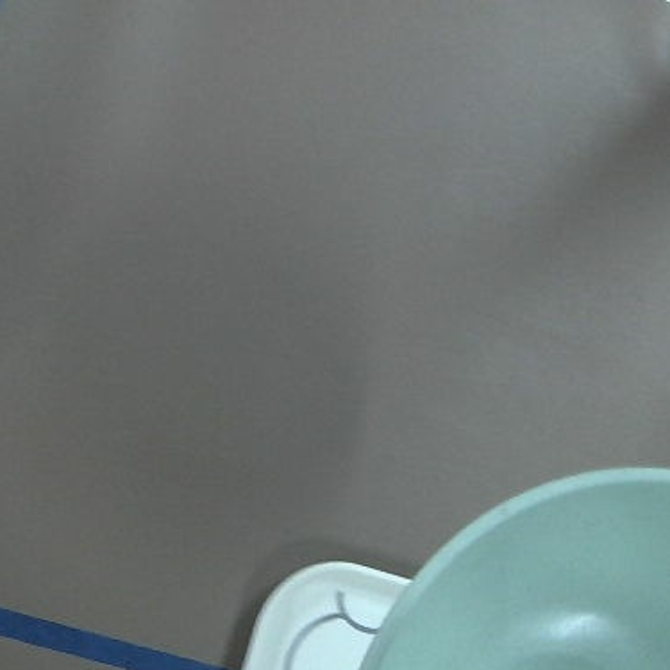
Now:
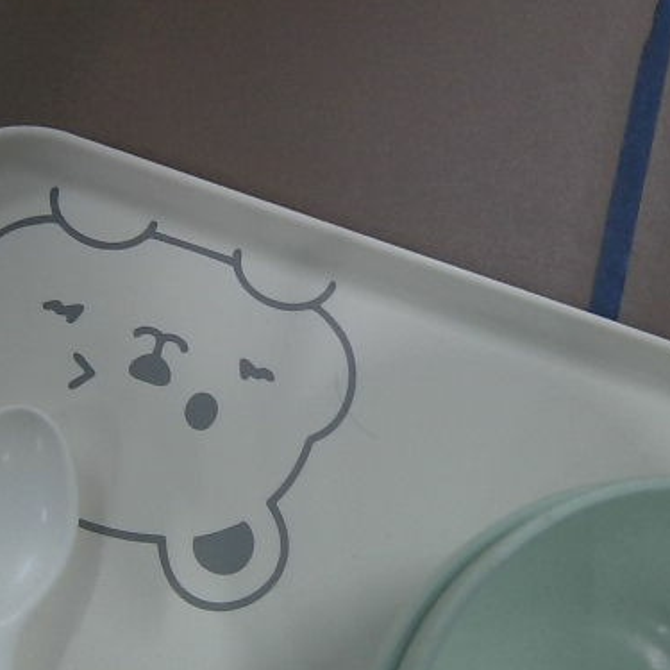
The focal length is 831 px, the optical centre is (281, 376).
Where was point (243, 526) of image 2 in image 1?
out of view
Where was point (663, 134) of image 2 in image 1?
out of view
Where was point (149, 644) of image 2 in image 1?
out of view
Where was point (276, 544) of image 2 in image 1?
out of view
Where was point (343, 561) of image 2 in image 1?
out of view
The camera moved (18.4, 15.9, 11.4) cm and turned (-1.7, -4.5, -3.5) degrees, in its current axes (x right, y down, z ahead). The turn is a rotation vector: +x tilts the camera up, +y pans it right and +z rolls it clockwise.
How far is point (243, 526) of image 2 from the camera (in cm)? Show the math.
In image 1: out of view, so can't triangulate
Depth ≈ 22.8 cm
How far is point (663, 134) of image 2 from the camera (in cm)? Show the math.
In image 1: out of view, so can't triangulate
Depth ≈ 27.3 cm
